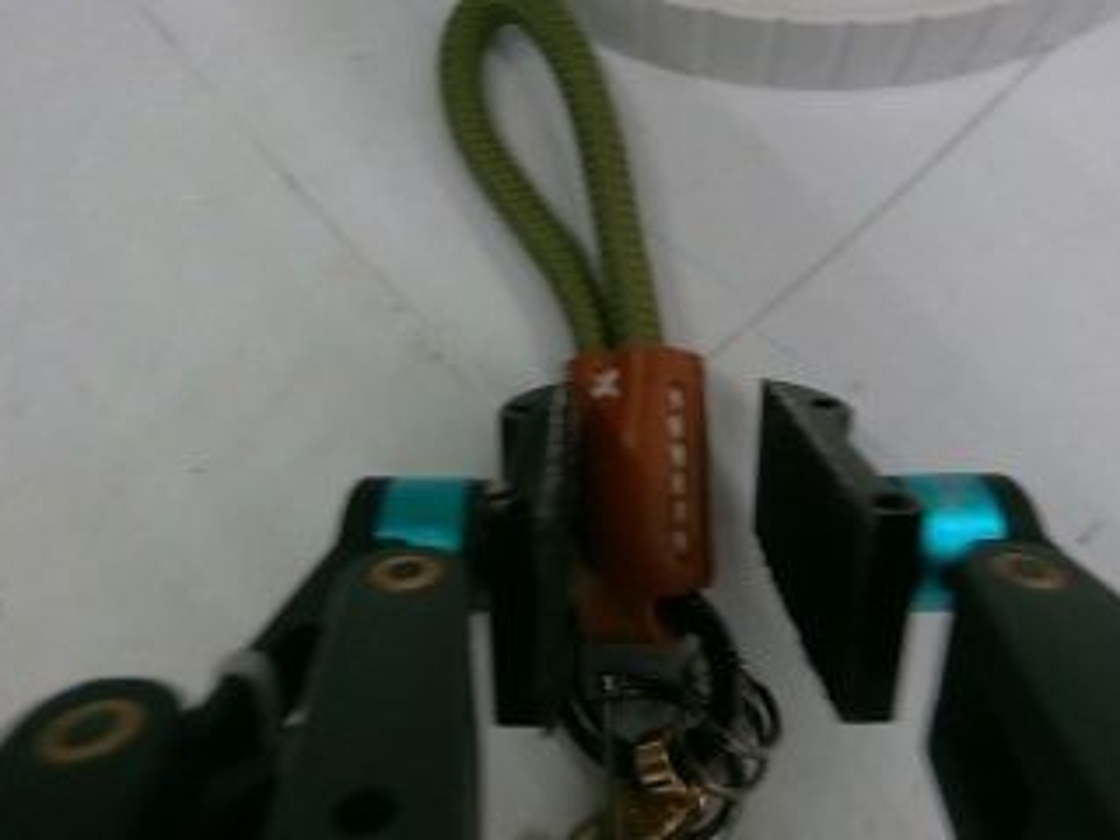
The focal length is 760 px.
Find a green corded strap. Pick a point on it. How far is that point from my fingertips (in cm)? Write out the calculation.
Where the fingertips would meet: pixel (647, 463), depth ≈ 11.2 cm
Green corded strap: pixel (610, 313), depth ≈ 11.3 cm
Forward = object depth - fingertip depth = 11.3 - 11.2 = 0.1 cm
Right of the fingertips ≈ -0.5 cm
Down from the fingertips ≈ -2.2 cm
Total distance = sqrt(forward^2 + right^2 + down^2) = sqrt(0.1^2 + (-0.5)^2 + (-2.2)^2) = 2.3 cm
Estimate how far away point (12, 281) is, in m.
0.130
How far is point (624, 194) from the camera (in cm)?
11.4
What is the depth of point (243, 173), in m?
0.130
